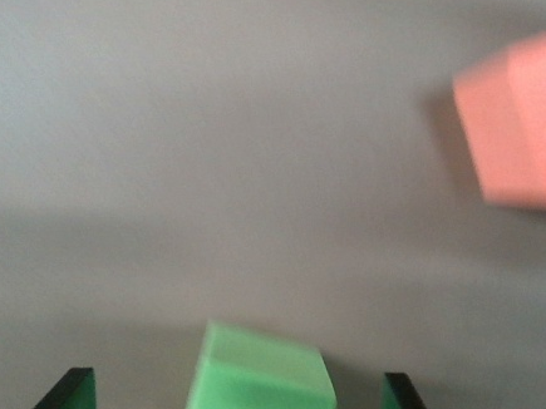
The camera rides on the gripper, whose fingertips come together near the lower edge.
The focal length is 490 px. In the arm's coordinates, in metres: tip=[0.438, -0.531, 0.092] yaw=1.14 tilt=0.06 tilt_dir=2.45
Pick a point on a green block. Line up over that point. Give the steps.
Green block: at (261, 402)
Going straight down, the gripper lands at: (248, 321)
Offset right in the picture ≈ 0.006 m
Offset up in the picture ≈ -0.018 m
Picture right, in the arm's axes = (cos(yaw), sin(yaw)) = (cos(1.14), sin(1.14)) = (0.418, 0.909)
Picture up, in the arm's axes = (-sin(yaw), cos(yaw)) = (-0.909, 0.418)
Move = offset right × picture right + offset up × picture up = 0.006 × (0.418, 0.909) + (-0.018) × (-0.909, 0.418) = (0.019, -0.002) m
New position = tip + move = (0.438, -0.531) + (0.019, -0.002) = (0.457, -0.533) m
Distance to move = √(0.019² + (-0.002)²) = 0.019 m
Lined up before moving (within 0.02 m)? 0.019 < 0.02, so yes
